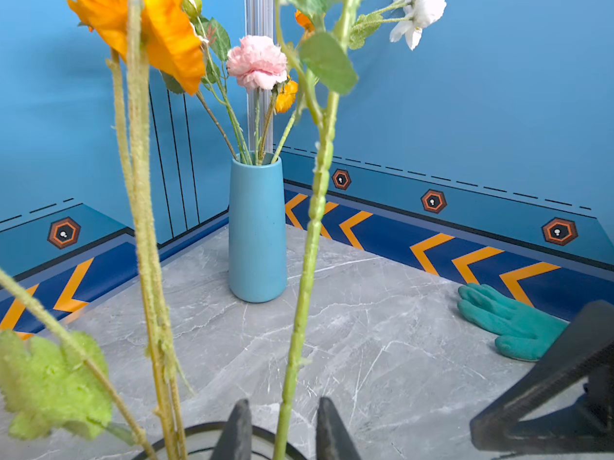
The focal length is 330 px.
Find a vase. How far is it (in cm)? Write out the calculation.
Location: (258, 275)
Endpoints: (258, 166), (258, 302)
Apparent size = 302 − 166 = 136 px
Physical size ≈ 20.6 cm
Distance = focal length × physical size ÷ apparent size = 330 × 20.6 ÷ 136 = 50.0 cm
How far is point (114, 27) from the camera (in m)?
0.11
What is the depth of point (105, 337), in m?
0.47
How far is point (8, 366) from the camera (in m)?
0.11
